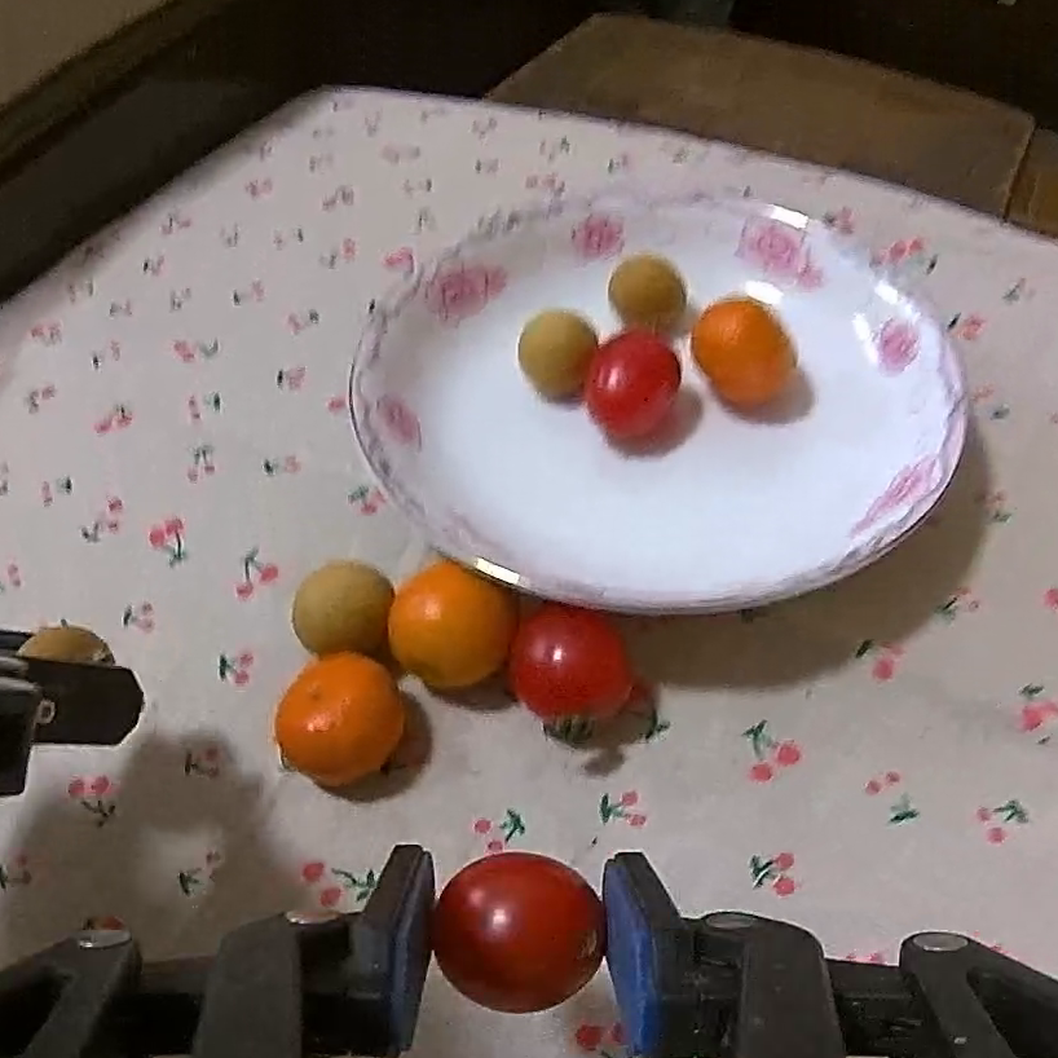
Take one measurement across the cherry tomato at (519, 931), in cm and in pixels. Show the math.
Real span ≈ 2.4 cm
Edge pixels: (519, 851), (519, 1014)
Span in the image = 1014 − 851 = 163 px
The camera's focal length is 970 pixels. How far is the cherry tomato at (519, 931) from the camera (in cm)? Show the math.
Distance from the camera = focal length × real span / span in the image = 970 × 2.4 / 163 = 14.3 cm
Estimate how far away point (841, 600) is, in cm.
26.6
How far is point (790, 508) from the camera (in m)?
0.278
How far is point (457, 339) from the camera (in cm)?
32.1
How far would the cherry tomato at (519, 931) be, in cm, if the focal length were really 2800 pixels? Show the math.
Distance from the camera = focal length × real span / span in the image = 2800 × 2.4 / 163 = 41.2 cm
